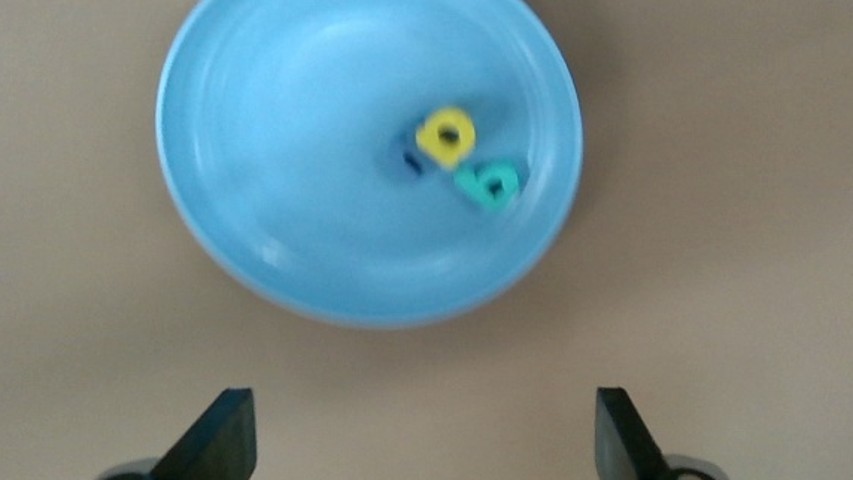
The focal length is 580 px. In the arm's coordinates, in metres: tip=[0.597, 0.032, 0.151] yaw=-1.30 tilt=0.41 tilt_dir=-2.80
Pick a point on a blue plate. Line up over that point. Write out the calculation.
Blue plate: at (304, 72)
Going straight down, the gripper lands at: (433, 168)
Error right in the image ≈ -0.058 m
Error up in the image ≈ 0.050 m
Image right, in the arm's axes = (cos(yaw), sin(yaw)) = (cos(-1.30), sin(-1.30)) = (0.267, -0.964)
Image up, in the arm's axes = (-sin(yaw), cos(yaw)) = (0.964, 0.267)
Move = error right × image right + error up × image up = -0.058 × (0.267, -0.964) + 0.050 × (0.964, 0.267) = (0.033, 0.069) m
Goal = tip + move = (0.597, 0.032) + (0.033, 0.069) = (0.630, 0.101) m
Length of the move = √(0.033² + 0.069²) = 0.076 m
Lined up to begin with (within 0.02 m)? 0.076 ≥ 0.02, so no
